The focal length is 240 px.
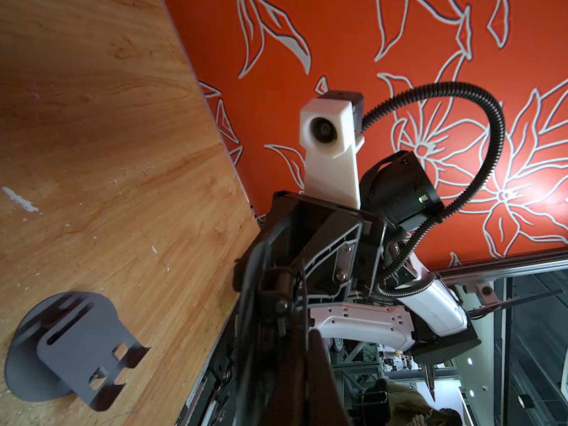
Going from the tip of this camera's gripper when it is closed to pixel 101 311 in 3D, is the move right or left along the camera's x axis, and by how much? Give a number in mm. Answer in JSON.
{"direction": "left", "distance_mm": 190}

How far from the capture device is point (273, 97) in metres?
0.589

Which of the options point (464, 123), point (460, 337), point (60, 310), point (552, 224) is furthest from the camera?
point (552, 224)

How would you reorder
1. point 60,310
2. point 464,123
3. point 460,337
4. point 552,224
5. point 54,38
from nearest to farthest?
point 60,310 < point 54,38 < point 460,337 < point 464,123 < point 552,224

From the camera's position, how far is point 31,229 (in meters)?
0.238

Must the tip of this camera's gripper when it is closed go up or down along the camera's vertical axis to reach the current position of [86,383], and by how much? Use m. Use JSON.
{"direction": "down", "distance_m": 0.095}

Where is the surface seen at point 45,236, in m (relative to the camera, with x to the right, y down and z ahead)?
(-0.222, 0.020, 0.246)

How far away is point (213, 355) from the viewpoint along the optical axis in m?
0.413

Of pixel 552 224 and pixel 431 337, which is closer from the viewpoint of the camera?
pixel 431 337

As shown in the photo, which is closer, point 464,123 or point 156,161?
point 156,161

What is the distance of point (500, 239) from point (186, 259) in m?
0.782

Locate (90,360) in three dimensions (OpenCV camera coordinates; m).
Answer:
(-0.177, 0.127, 0.242)

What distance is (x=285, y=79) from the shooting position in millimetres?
566

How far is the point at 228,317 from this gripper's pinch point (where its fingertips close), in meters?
0.412

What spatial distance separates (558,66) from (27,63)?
0.843 meters

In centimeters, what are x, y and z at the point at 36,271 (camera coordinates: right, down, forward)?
(-21.9, 4.8, 23.6)

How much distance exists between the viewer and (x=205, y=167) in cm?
49.2

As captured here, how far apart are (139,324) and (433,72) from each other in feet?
2.200

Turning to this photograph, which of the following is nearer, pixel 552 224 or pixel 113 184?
pixel 113 184

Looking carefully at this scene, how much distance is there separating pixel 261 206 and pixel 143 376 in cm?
49.2

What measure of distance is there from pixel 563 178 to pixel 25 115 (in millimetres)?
956

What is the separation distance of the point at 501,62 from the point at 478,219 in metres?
0.352

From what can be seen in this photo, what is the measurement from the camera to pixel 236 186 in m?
0.591

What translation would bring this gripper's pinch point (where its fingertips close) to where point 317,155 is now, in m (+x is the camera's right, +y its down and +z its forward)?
(0.019, -0.090, 0.088)

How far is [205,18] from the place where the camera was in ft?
1.792

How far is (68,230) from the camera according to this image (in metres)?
0.263

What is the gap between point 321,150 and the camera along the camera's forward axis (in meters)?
0.179
